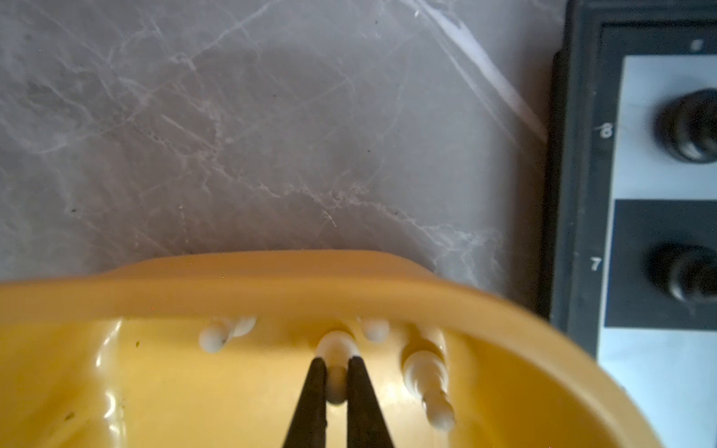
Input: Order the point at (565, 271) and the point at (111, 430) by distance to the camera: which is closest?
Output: point at (565, 271)
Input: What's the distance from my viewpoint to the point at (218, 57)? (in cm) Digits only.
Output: 10.0
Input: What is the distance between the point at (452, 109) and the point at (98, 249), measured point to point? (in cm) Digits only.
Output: 14.0
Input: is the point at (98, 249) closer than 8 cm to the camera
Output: nope
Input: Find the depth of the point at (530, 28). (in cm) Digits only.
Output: 10.0
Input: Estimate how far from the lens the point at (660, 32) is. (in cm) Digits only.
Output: 8.2
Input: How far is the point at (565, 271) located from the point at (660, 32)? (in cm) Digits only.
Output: 6.4
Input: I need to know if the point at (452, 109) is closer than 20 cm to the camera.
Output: yep
